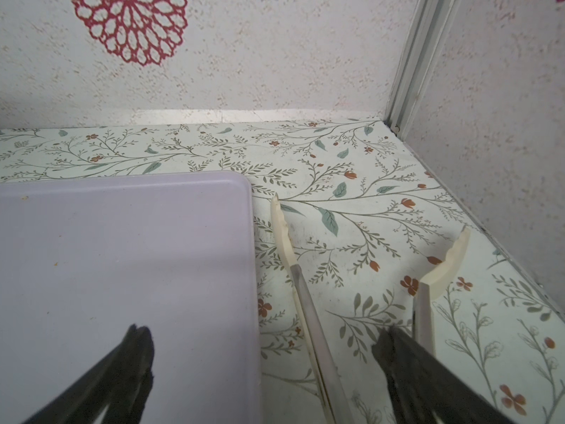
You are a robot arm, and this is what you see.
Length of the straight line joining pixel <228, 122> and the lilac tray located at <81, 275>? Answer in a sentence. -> I'd say 34.4 centimetres.
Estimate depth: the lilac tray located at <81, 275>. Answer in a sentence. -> It's roughly 19.7 centimetres from the lens.
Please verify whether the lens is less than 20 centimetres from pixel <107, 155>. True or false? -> False
